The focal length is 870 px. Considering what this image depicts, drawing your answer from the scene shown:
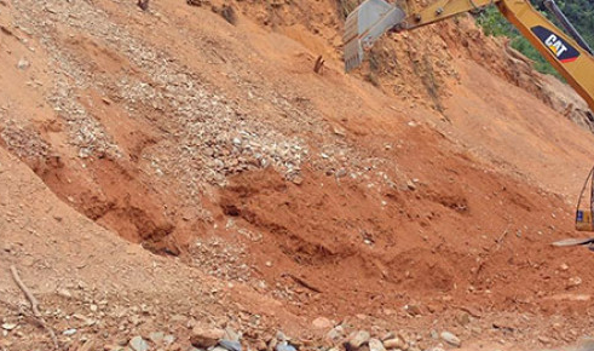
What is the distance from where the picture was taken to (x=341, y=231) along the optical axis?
1300cm

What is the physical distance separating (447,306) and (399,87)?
9.30 meters

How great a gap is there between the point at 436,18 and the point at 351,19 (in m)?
1.90

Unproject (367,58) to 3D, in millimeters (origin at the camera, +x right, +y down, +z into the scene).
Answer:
(1598, -2646, 19594)

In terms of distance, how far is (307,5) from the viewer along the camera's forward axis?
776 inches

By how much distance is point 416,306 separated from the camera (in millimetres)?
11412

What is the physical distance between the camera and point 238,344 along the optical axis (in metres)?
9.27

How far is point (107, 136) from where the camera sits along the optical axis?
12705 mm

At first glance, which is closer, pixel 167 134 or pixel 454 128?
pixel 167 134

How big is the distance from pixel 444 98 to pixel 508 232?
6.29 m

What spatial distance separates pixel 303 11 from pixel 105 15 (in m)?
5.37

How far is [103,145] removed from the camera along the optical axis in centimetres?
1246

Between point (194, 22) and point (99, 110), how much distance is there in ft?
15.0

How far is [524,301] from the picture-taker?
12.3 meters

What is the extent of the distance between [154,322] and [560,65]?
10243 mm

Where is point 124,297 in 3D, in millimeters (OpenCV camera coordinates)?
(-1878, 1325, 9621)

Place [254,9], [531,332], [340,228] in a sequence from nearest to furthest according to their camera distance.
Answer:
[531,332] → [340,228] → [254,9]

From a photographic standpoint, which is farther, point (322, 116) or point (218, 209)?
point (322, 116)

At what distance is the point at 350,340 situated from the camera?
9.88 meters

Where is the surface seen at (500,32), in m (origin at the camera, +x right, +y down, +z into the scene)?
(6.81, -4.80, 28.67)

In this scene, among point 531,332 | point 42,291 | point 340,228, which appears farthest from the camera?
point 340,228

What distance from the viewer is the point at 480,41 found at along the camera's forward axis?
25764 millimetres

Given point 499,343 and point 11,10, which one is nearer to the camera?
point 499,343
